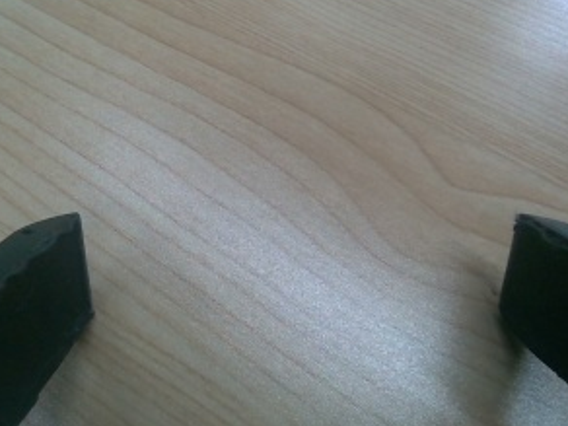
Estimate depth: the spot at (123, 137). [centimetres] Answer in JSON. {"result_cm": 11.4}
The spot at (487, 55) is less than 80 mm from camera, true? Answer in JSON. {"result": false}
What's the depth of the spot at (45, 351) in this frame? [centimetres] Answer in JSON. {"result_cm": 6.8}
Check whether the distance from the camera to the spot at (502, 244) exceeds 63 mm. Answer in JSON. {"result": true}
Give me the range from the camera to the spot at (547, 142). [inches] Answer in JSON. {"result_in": 4.8}
